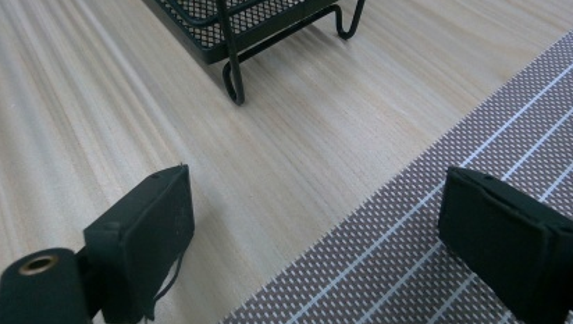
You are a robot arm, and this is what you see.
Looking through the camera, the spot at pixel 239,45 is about 100 millimeters away.
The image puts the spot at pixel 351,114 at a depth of 123 millimeters.
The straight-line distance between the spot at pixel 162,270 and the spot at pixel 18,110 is 110 millimeters.
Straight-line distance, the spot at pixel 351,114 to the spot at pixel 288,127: 26 millimeters.
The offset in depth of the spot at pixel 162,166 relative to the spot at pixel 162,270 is 43 millimeters.
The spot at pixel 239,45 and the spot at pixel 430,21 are 107 millimeters apart.
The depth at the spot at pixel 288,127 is 120 millimeters.
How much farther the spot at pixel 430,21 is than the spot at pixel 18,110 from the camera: 25 millimeters.
